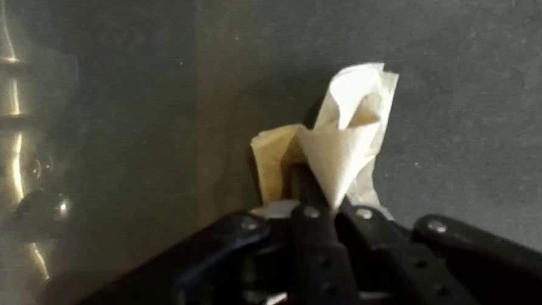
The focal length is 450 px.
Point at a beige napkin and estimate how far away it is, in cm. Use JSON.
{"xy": [338, 147], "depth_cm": 13.7}
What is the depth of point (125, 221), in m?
0.196
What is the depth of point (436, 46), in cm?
16.0
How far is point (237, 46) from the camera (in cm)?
17.6
